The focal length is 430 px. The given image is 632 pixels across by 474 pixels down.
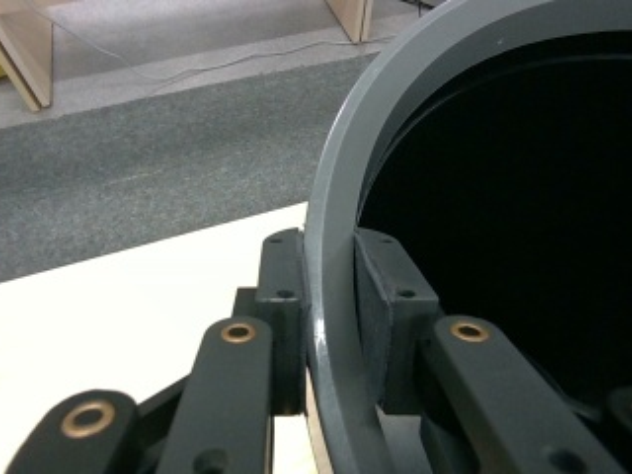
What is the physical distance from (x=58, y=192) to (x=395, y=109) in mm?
1376

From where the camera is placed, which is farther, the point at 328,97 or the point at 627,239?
the point at 328,97

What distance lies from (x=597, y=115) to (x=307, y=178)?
113.5 cm

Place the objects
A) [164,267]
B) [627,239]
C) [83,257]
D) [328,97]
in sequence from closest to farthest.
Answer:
[627,239] → [164,267] → [83,257] → [328,97]

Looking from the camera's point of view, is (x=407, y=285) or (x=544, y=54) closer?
(x=407, y=285)

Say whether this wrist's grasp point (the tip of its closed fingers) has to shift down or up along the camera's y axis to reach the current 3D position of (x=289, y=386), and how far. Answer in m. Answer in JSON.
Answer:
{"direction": "down", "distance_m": 0.020}

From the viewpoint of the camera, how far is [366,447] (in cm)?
7.7

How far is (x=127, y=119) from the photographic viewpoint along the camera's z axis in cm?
142.1

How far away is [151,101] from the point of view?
4.820 ft

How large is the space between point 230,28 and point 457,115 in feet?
5.877

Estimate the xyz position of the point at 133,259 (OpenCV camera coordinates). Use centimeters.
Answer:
(-18.1, 2.3, 41.5)

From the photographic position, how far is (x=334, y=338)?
87 mm

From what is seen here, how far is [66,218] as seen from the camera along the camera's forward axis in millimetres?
1196

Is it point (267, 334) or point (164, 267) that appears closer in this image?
point (267, 334)

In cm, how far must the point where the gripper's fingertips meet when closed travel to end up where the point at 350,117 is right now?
4.0

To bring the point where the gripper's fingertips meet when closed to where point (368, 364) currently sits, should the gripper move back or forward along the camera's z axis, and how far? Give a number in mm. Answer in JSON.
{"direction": "back", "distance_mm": 29}

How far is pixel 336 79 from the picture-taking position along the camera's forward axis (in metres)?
1.558

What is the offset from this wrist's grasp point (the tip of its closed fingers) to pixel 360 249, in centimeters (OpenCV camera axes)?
(0.6, -0.5, -2.0)

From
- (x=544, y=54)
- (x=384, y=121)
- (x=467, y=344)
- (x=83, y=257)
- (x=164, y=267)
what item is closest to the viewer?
(x=467, y=344)

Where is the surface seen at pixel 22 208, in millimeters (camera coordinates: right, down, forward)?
(-862, -84, 1208)

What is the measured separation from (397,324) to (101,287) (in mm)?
391

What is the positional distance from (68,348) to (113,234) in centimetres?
88.4

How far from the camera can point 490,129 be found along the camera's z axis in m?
0.179

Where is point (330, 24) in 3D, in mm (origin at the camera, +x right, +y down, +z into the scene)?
(59, -868, 1751)

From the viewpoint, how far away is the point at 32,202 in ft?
4.004

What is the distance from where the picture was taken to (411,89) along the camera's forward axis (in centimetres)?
13.1

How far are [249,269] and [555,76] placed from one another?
11.93 inches
